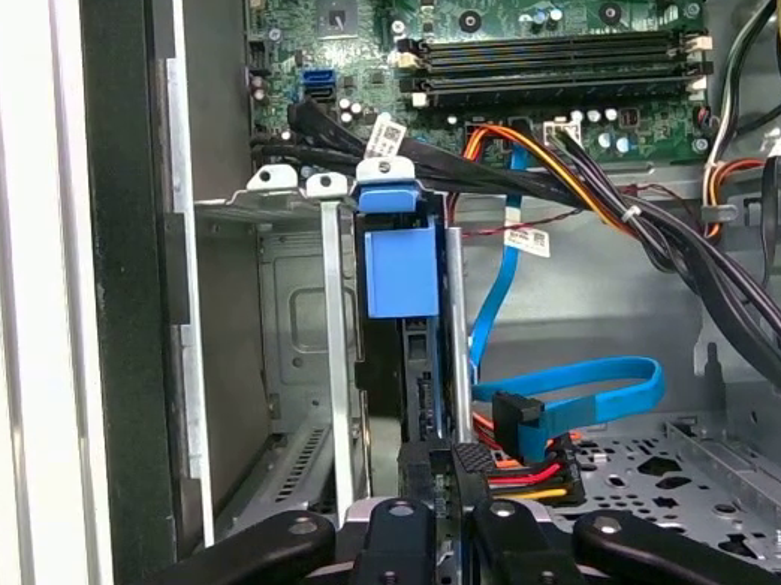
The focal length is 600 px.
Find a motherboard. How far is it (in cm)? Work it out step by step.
Location: (434, 3)
Endpoints: (247, 19), (703, 19)
Size in pixels = 703 − 247 = 456 px
Real size ≈ 24.7 cm
Depth = focal length × real size / size in pixels = 600 × 24.7 / 456 = 32.5 cm
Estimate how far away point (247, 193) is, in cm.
18.5
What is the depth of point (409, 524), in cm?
10.3
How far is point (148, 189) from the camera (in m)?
0.17
